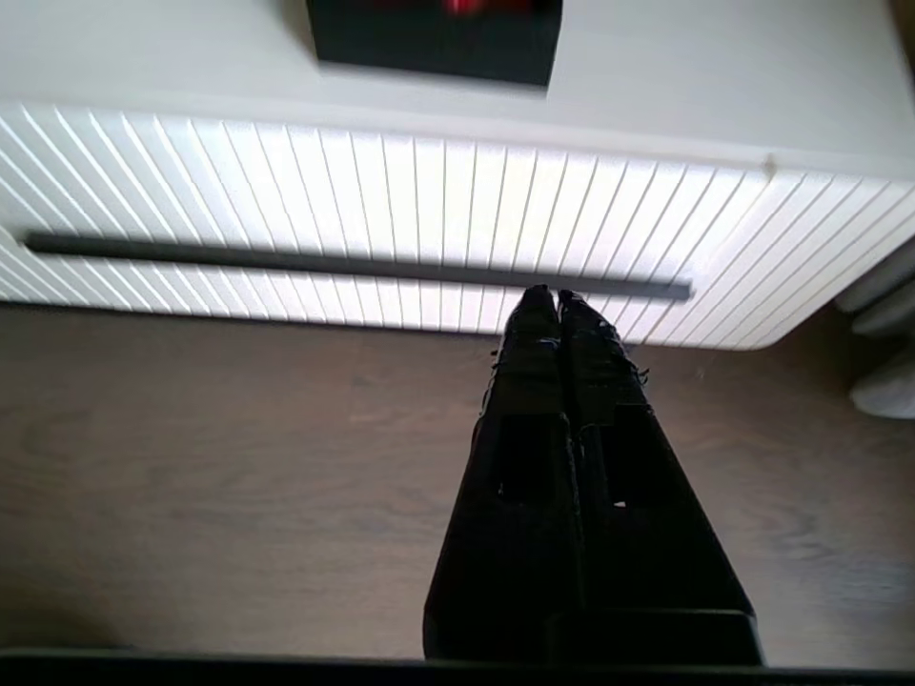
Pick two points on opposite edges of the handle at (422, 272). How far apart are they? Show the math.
Actual size ≈ 57.7 cm
Edge pixels: (21, 240), (692, 294)
Size in pixels = √((692 - 21)² + (294 - 240)²) = 673 px
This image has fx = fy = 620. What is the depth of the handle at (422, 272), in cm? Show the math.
Distance from the camera = focal length · actual size / size in pixels = 620 · 57.7 / 673 = 53.2 cm
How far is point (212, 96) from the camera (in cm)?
40.2
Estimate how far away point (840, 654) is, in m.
0.719
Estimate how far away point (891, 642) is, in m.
0.729
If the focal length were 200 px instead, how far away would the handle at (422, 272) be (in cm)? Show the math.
Distance from the camera = focal length · actual size / size in pixels = 200 · 57.7 / 673 = 17.1 cm
